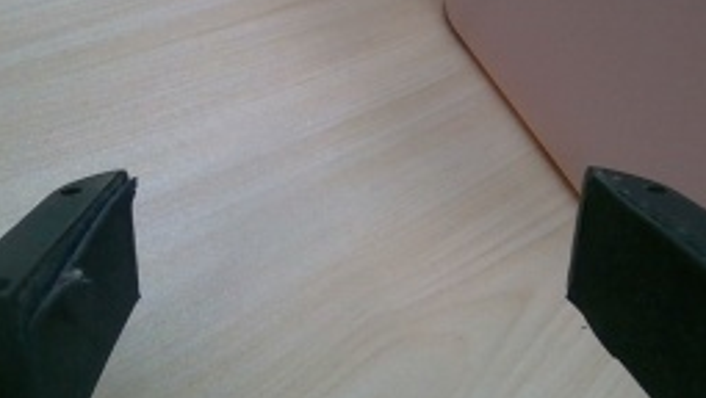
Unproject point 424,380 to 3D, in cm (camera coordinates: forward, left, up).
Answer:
(18.8, -2.1, -5.5)

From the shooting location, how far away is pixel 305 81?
21.0 centimetres

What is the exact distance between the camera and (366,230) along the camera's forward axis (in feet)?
0.651

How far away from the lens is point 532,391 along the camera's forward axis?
0.668ft

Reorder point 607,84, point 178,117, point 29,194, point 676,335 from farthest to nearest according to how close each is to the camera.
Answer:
1. point 607,84
2. point 178,117
3. point 29,194
4. point 676,335

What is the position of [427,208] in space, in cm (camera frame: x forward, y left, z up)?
(21.3, -2.5, -0.3)

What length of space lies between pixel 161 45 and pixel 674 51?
161 mm

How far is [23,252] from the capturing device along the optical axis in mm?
68

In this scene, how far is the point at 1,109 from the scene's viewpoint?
159 millimetres

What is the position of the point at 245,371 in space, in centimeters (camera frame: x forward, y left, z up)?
(16.4, 3.0, -4.7)

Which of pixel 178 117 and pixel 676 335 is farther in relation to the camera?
pixel 178 117

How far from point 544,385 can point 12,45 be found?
0.651 feet

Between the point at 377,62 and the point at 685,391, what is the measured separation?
6.71 inches

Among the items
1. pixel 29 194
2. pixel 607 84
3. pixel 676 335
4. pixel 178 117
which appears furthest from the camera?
pixel 607 84

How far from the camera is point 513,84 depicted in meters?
0.239

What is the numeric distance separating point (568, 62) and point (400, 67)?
0.060 metres

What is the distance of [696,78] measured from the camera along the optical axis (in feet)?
0.623

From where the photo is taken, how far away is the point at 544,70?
0.746 feet

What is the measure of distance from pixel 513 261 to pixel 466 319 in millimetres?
32

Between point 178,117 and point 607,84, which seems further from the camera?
point 607,84

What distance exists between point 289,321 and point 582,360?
0.108m

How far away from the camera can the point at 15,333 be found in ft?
0.199

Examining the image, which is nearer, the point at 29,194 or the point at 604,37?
the point at 29,194
